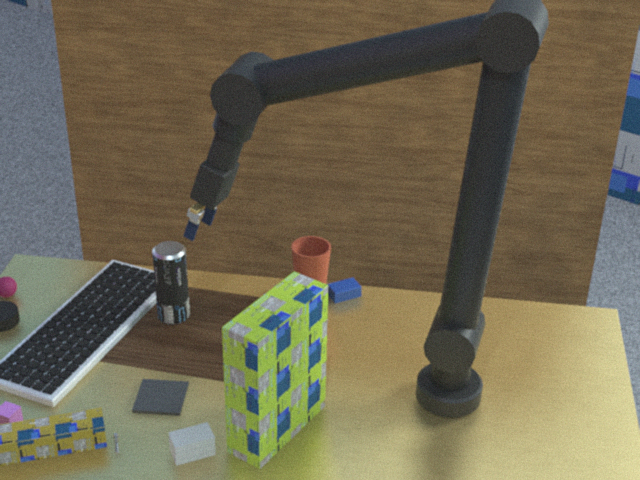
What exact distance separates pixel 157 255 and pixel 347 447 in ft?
1.421

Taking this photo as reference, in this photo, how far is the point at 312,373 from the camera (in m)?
1.458

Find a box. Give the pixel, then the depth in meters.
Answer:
[275, 368], 1.361 meters

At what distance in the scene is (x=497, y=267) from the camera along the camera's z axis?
213.5cm

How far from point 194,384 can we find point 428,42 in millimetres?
643

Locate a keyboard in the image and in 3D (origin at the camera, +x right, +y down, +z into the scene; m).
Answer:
(78, 334), at (-0.384, 0.150, 1.638)

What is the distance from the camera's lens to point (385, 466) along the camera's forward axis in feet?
4.678

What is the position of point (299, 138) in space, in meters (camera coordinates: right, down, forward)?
(-0.041, -0.201, 2.039)

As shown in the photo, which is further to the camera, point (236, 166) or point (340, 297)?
point (340, 297)

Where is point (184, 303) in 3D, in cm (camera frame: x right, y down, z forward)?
(-22.1, 10.3, 167.7)

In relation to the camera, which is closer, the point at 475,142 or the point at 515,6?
the point at 515,6

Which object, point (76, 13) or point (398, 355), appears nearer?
point (398, 355)

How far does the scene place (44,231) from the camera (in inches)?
146.09

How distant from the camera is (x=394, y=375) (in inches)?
62.69

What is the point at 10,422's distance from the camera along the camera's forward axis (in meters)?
1.462

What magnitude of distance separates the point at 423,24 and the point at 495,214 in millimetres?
644

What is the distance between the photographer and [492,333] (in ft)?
5.537

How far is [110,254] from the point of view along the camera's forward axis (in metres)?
2.251

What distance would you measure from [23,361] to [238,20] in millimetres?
754
